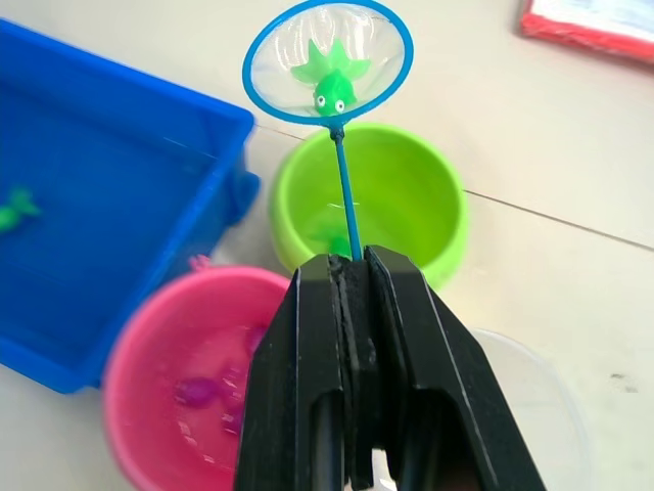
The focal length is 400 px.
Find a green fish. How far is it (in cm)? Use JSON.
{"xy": [332, 72], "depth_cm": 17.7}
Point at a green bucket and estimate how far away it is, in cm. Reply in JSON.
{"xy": [407, 191], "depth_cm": 27.3}
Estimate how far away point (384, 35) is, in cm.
18.0
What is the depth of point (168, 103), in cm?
26.8
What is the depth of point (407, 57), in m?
0.179
